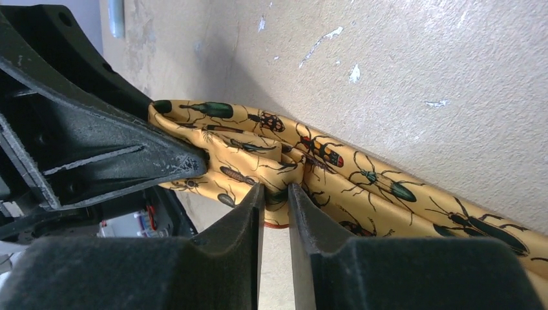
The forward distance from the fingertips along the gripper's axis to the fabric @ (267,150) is 1 centimetre.
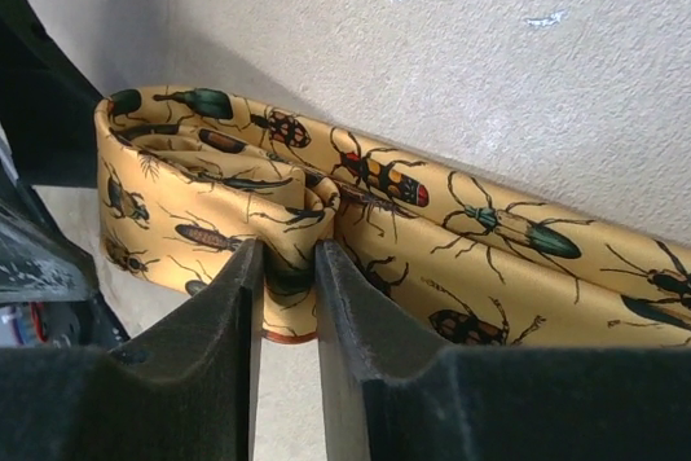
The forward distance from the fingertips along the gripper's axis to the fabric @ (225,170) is 2 centimetres.
